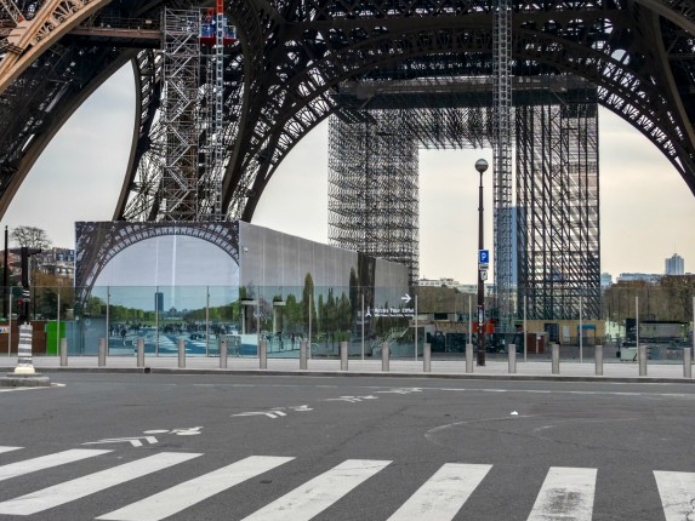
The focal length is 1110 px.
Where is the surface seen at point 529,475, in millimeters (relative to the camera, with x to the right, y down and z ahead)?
(1673, 1981, 10372)

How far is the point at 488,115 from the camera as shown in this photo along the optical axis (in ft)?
226

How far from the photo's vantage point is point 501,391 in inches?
839

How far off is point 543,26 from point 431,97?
1194 centimetres

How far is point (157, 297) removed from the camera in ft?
117

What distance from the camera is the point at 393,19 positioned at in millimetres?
50861

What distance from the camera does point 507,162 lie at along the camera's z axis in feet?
137

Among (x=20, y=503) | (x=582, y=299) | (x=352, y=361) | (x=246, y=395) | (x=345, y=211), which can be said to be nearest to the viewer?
(x=20, y=503)

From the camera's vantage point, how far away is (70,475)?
32.9 ft

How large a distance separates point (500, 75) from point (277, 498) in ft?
111

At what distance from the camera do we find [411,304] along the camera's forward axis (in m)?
37.1

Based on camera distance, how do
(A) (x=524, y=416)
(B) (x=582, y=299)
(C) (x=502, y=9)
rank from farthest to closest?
(B) (x=582, y=299), (C) (x=502, y=9), (A) (x=524, y=416)

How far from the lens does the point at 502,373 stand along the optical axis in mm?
28384

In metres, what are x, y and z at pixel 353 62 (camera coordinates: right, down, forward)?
(0.31, -10.22, 56.94)

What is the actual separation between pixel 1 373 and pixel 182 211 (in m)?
18.6

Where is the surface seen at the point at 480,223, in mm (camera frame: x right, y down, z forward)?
(3903, -1088, 32646)

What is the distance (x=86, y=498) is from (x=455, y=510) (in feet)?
9.59

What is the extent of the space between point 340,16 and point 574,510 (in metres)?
45.4

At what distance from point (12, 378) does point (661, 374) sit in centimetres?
1603

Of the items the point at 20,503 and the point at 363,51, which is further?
the point at 363,51

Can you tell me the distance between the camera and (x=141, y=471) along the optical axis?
10270mm

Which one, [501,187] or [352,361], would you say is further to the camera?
[501,187]

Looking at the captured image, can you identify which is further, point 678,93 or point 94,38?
point 678,93
